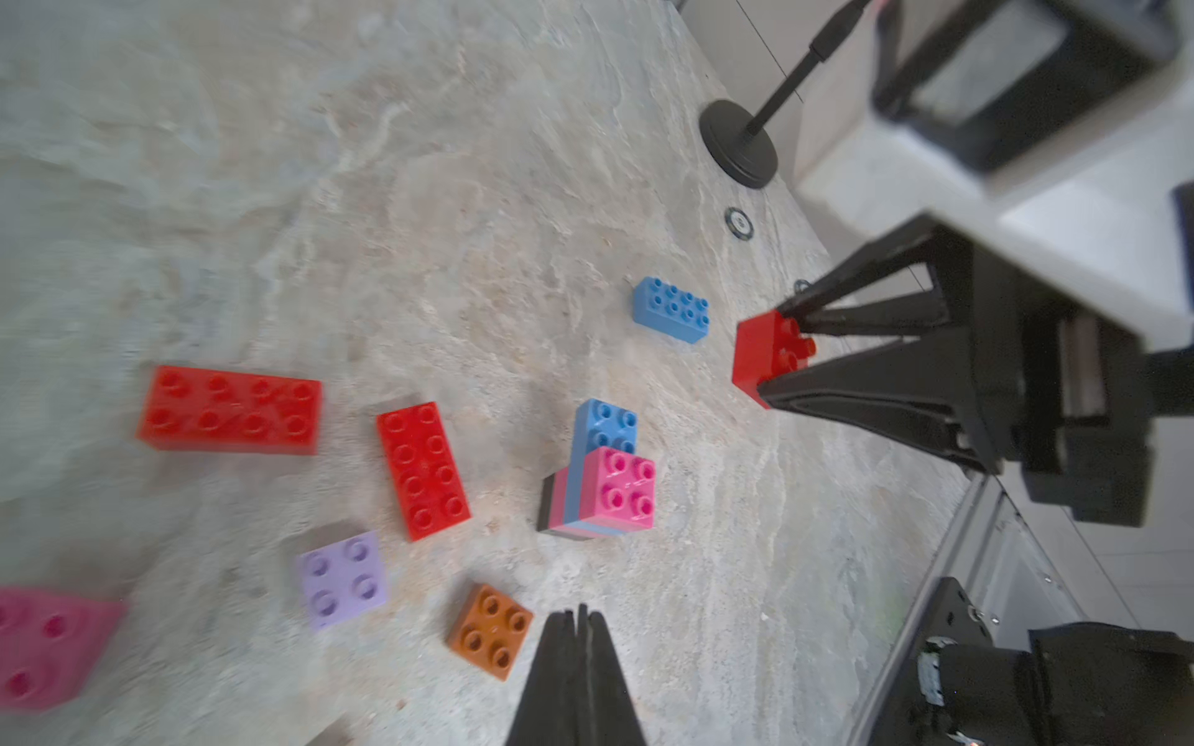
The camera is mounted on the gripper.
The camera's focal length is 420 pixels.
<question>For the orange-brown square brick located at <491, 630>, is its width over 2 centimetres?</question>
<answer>Yes</answer>
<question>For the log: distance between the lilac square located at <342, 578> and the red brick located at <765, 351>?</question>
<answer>21.0 centimetres</answer>
